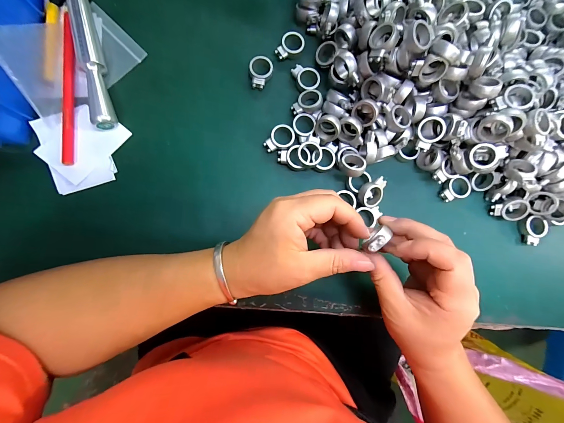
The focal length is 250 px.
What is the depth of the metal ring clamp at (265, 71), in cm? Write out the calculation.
Endpoints: (261, 55), (261, 90)
True size ≈ 3.8 cm
Size in pixels = 90 - 55 = 35 px
Distance = focal length × true size / size in pixels = 250 × 3.8 / 35 = 27.1 cm
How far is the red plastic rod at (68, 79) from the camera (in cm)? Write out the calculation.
Endpoints: (68, 11), (67, 165)
True size ≈ 15.1 cm
Size in pixels = √((68 - 67)² + (165 - 11)²) = 154 px
Distance = focal length × true size / size in pixels = 250 × 15.1 / 154 = 24.5 cm
